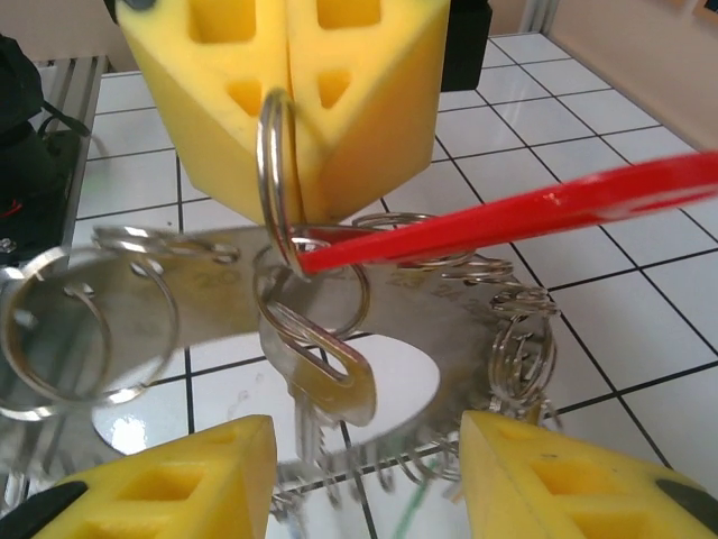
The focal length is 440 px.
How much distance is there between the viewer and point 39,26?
60.8 centimetres

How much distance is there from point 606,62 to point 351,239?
0.798 meters

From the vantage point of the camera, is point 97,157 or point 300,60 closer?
point 300,60

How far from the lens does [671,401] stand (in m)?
0.320

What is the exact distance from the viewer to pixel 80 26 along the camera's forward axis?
61.8 cm

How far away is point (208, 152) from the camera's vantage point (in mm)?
69

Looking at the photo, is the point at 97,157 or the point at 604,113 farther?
the point at 604,113

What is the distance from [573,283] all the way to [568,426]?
13.6 cm

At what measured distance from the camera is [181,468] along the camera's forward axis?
2.78 inches

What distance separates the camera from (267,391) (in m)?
0.318

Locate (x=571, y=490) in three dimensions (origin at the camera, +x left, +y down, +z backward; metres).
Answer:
(-0.035, 0.035, -0.072)

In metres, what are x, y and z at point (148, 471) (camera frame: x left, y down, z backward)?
(0.033, 0.031, -0.070)

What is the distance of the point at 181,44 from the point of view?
0.207 feet

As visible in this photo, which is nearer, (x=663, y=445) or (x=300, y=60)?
(x=300, y=60)

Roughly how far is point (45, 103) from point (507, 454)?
51.1 centimetres

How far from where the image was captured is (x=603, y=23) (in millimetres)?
679

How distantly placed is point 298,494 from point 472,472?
0.733 ft

